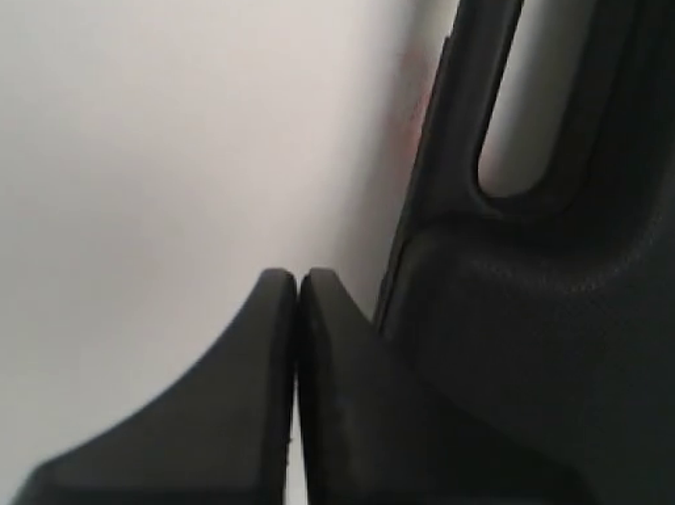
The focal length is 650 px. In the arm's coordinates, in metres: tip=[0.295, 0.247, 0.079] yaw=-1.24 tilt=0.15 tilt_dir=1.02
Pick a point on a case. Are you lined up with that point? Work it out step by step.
Case: at (553, 354)
Going straight down, the gripper lands at: (317, 212)
Gap right in the image ≈ 0.057 m
Gap up in the image ≈ -0.014 m
Image right, in the arm's axes = (cos(yaw), sin(yaw)) = (cos(-1.24), sin(-1.24)) = (0.325, -0.946)
Image up, in the arm's axes = (-sin(yaw), cos(yaw)) = (0.946, 0.325)
Move = gap right · image right + gap up · image up = 0.057 · (0.325, -0.946) + (-0.014) · (0.946, 0.325) = (0.005, -0.058) m
Goal = tip + move = (0.295, 0.247) + (0.005, -0.058) = (0.300, 0.189) m
Length of the move = √(0.005² + (-0.058)²) = 0.058 m
Lined up (within 0.02 m)? 0.058 ≥ 0.02, so no
